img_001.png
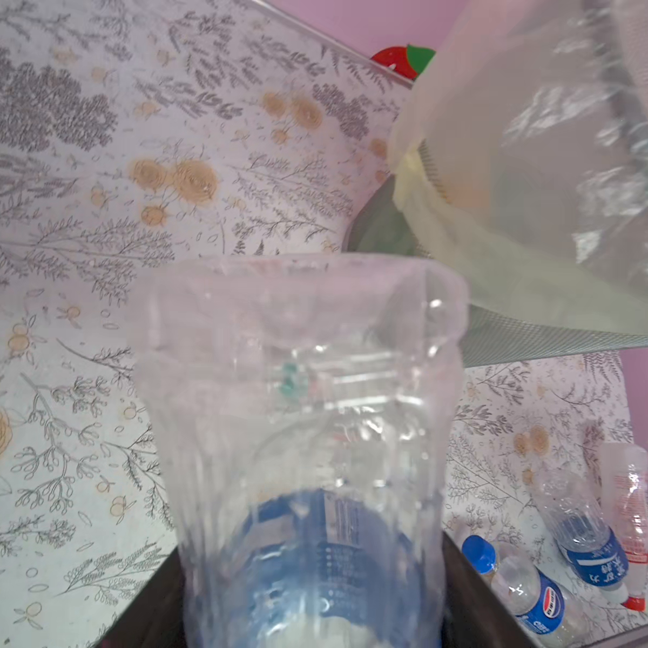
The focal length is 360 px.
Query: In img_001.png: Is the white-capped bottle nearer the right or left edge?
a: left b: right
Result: b: right
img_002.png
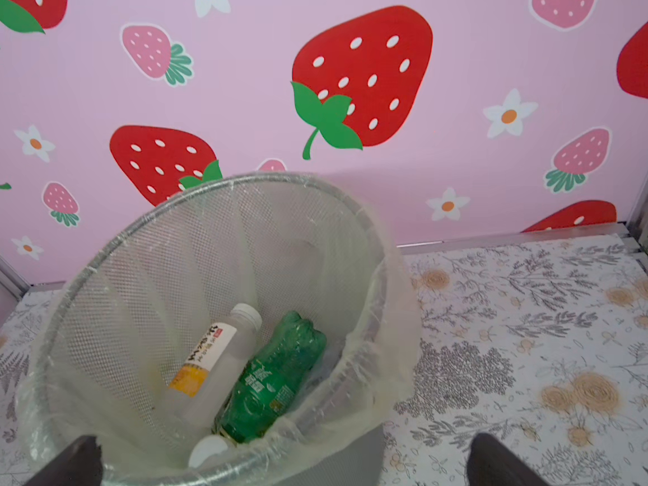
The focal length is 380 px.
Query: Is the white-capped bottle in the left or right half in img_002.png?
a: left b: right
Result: a: left
